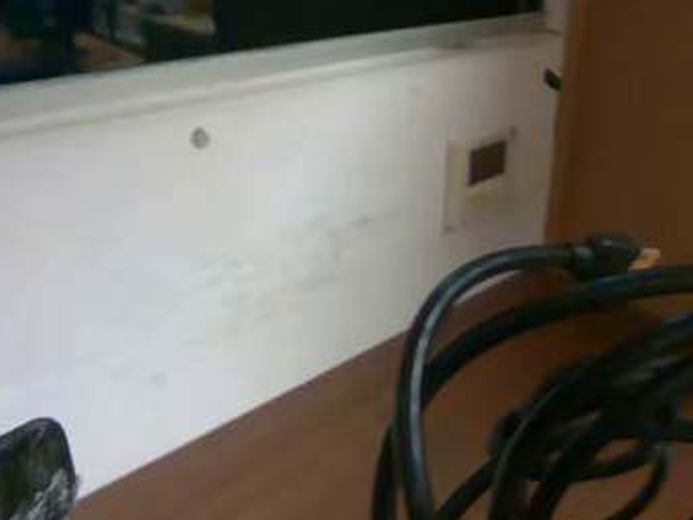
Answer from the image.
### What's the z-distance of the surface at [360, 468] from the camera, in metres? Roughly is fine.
0.70

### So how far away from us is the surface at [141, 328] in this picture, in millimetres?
652

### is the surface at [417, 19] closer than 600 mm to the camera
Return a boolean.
false

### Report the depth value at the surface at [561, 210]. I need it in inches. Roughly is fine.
41

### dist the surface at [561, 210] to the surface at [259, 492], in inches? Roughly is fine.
25

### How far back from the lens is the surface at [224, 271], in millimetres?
689

